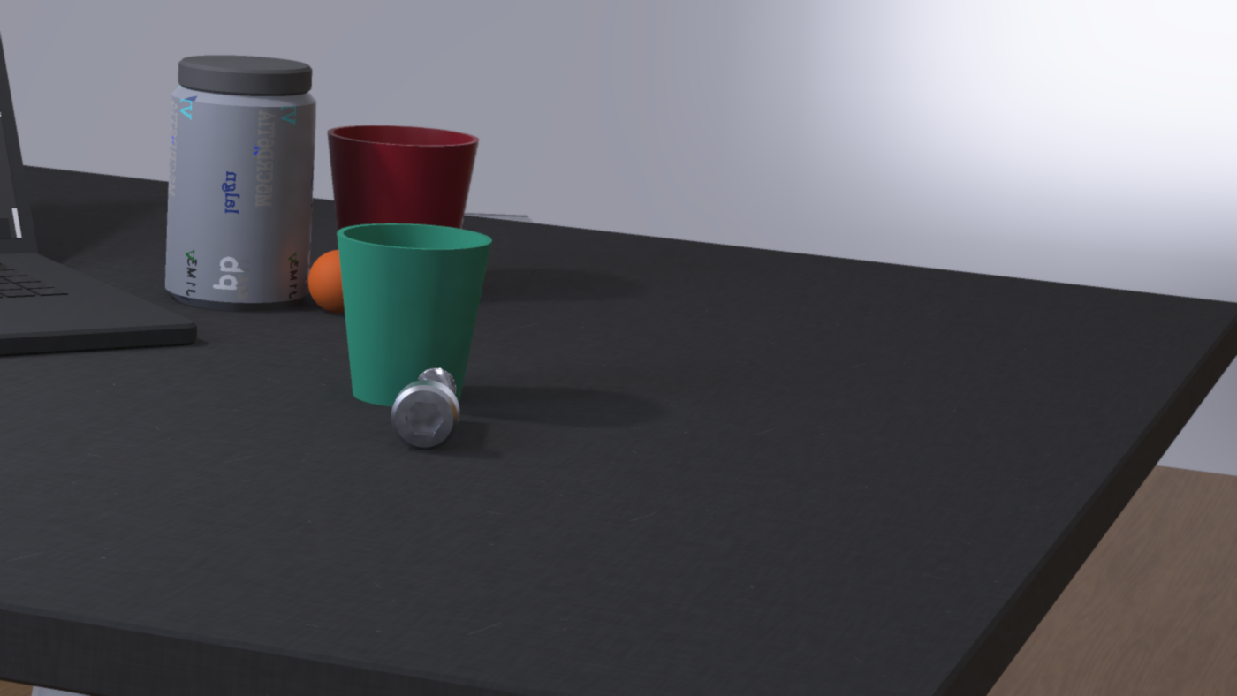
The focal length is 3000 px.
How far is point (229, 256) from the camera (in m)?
1.683
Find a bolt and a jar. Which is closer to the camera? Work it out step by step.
Bolt: pixel (427, 411), depth ≈ 139.0 cm
Jar: pixel (240, 183), depth ≈ 167.5 cm
Compare the depths: 139.0 < 167.5
Closer: bolt
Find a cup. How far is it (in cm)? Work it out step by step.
Location: (409, 303)
Opposite edges: (345, 318), (478, 307)
Apparent size = √((478 − 345)² + (318 − 307)²) = 133 px
True size ≈ 6.6 cm
Depth = focal length × true size ÷ apparent size = 3000 × 6.6 ÷ 133 = 148.9 cm
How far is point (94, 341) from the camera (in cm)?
155.8
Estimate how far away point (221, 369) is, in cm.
153.7
